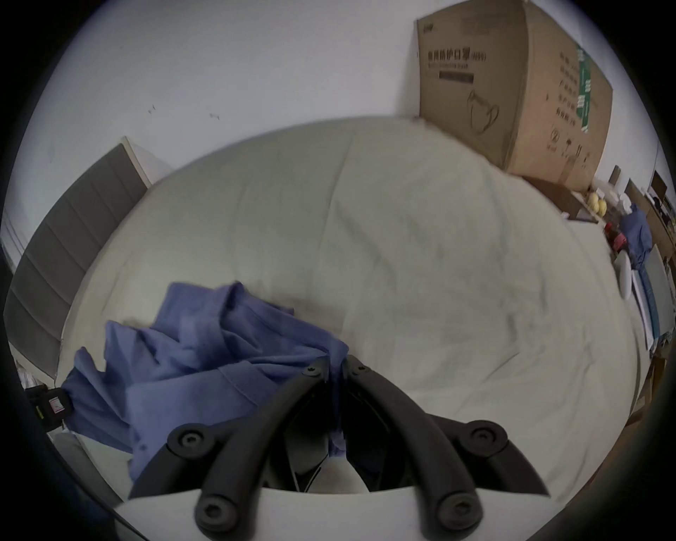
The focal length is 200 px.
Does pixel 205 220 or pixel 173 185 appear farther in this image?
pixel 173 185

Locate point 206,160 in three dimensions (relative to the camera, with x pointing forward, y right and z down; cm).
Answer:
(63.6, -54.7, -46.1)

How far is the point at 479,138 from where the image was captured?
0.37m

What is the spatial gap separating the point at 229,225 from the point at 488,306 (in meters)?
0.36

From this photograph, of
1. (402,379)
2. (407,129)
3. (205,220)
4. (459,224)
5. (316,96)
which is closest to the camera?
(402,379)

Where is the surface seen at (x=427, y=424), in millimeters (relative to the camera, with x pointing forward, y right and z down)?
(47, 28, 49)

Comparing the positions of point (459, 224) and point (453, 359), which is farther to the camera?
point (459, 224)

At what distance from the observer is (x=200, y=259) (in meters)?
0.25

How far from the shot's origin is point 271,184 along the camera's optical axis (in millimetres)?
346

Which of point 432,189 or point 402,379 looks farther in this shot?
point 432,189

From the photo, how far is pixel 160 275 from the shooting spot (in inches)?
9.61

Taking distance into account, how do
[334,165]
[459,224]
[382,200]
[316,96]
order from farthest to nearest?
[316,96] > [334,165] > [382,200] > [459,224]

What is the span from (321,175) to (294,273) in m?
0.22

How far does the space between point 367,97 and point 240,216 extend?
77.9cm

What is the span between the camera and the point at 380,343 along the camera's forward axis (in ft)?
0.53

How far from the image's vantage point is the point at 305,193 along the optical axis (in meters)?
0.30

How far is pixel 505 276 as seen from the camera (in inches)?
7.00

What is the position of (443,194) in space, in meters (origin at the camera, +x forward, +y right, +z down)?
(0.272, 0.165, -0.121)

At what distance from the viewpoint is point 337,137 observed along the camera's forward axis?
0.48 m

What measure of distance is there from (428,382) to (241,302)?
18.3 cm

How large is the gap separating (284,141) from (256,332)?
0.60m

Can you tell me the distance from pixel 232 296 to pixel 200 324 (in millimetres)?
44

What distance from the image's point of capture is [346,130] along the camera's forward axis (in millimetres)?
533
